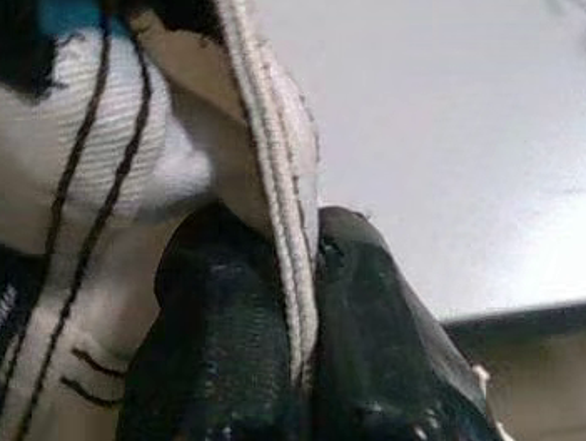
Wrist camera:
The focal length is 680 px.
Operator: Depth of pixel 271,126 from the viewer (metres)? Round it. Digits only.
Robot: 0.07
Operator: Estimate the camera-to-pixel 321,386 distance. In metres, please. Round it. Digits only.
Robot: 0.06
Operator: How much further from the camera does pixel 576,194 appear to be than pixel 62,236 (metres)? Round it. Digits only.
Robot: 0.17
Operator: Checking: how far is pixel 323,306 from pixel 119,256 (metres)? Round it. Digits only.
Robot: 0.03
